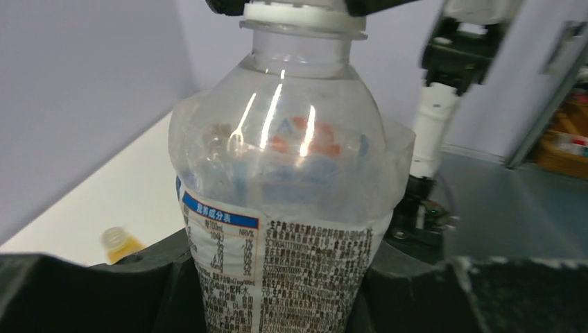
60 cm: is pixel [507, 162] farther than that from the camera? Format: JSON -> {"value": true}
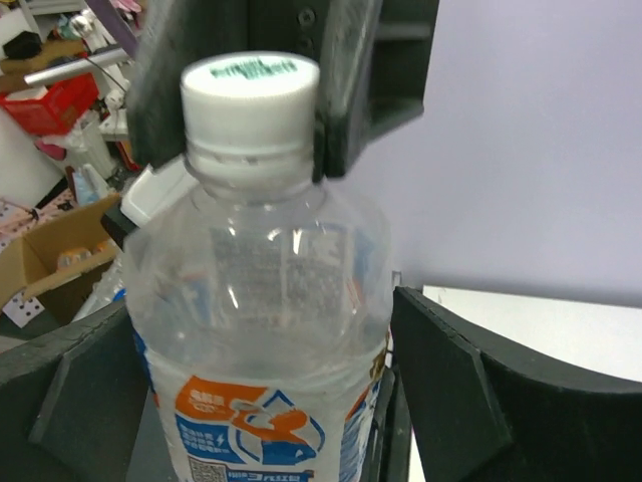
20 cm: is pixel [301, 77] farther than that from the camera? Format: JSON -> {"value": false}
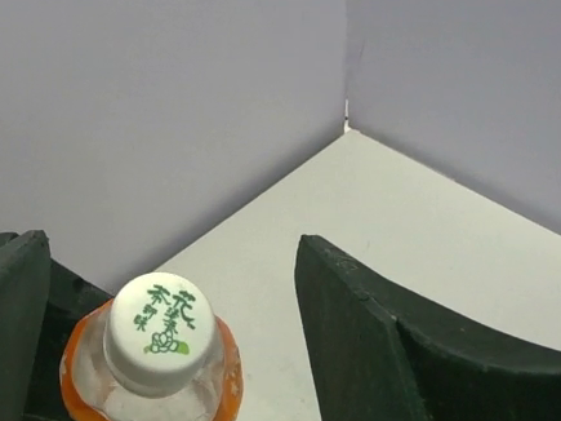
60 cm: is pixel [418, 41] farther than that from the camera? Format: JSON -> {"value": true}
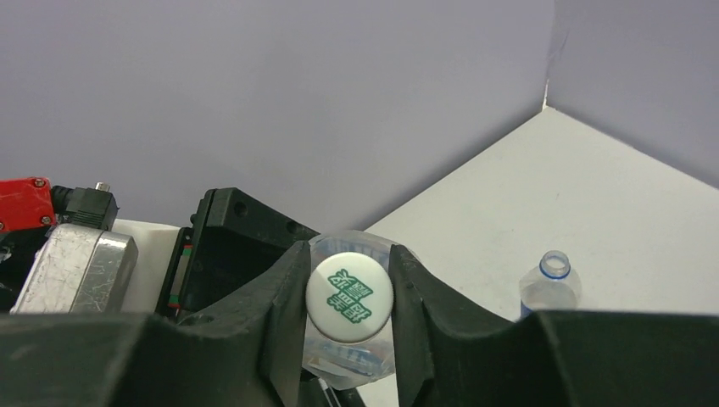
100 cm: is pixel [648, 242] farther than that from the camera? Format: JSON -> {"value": false}
